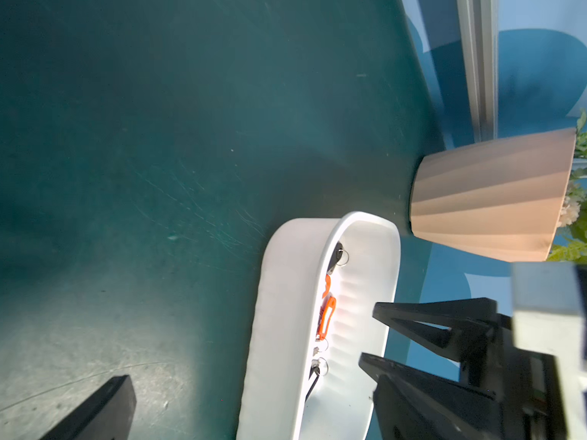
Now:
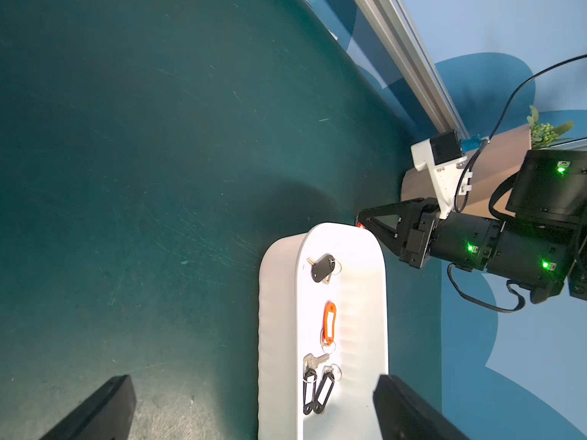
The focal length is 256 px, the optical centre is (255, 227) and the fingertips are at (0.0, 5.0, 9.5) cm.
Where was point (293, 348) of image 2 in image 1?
[300, 354]
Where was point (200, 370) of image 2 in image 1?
[179, 370]
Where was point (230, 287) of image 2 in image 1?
[227, 274]
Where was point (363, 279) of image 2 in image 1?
[372, 276]
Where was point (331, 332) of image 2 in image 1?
[325, 327]
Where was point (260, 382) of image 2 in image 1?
[246, 383]
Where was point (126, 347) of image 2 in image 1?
[82, 346]
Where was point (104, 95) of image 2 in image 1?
out of view
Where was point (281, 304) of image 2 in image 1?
[290, 303]
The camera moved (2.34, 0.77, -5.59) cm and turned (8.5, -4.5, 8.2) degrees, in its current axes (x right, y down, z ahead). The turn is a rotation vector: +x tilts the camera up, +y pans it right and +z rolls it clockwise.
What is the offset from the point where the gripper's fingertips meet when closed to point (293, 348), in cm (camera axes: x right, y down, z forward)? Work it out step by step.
In image 1: (300, 354)
Lens distortion: small
Without the rotation = (300, 354) rotated by (-8.5, 4.5, -8.2) degrees = (349, 398)
Shift in x = 349 - 293 = 56 px
Pixels from centre = 349 - 255 = 94 px
Depth = (focal length · move right - pixels from centre · move ahead) / shift = (256 · 2.34 - 94 · (-5.59)) / 56 = (599.04 - (-525.46)) / 56 = 1124.5 / 56 = 20.1 cm
Right of the camera ≈ 2.9 cm
Down from the camera ≈ 8.8 cm
Offset = (right, down, depth) - fingertips = (2.9, 8.8, 20.1) - (0.0, 5.0, 9.5) = (2.9, 3.8, 10.6) cm
Would the fingertips close on that exact spot? no
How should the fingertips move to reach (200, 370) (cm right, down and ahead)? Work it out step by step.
In image 1: (179, 370)
Lens distortion: small
Without the rotation = (179, 370) rotated by (-8.5, 4.5, -8.2) degrees = (219, 431)
Shift in y = 431 - 370 = 61 px
Pixels from centre = 431 - 227 = 204 px
Depth = (focal length · move down - pixels from centre · move ahead) / shift = (256 · 0.77 - 204 · (-5.59)) / 61 = (197.12 - (-1140.36)) / 61 = 1337.48 / 61 = 21.9 cm
Right of the camera ≈ -4.7 cm
Down from the camera ≈ 11.4 cm
Offset = (right, down, depth) - fingertips = (-4.7, 11.4, 21.9) - (0.0, 5.0, 9.5) = (-4.7, 6.4, 12.4) cm
Would the fingertips close on that exact spot? no
